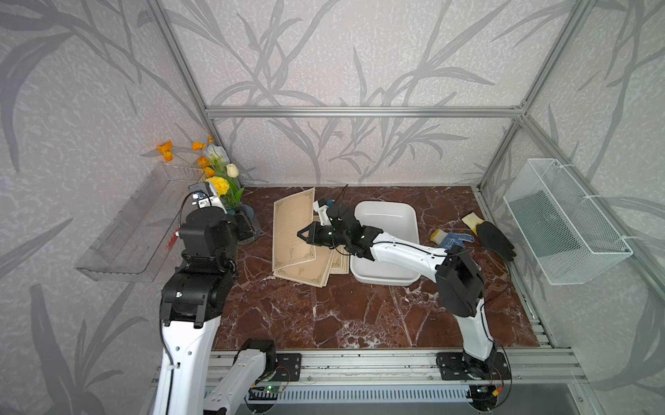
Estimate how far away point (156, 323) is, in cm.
75.4
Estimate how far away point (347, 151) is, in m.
1.133
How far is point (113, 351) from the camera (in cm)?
61.8
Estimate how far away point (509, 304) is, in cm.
87.6
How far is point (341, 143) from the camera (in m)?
1.091
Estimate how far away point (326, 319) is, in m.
0.847
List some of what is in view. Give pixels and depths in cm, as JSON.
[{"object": "right circuit board with wires", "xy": [484, 398], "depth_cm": 72.6}, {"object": "aluminium cage frame", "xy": [520, 113], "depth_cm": 95.7}, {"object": "black yellow work glove", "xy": [499, 246], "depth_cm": 100.6}]
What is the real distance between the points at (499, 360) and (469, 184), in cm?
77.1
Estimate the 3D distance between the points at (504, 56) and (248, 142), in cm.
99.5
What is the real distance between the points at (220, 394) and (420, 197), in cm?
99.9
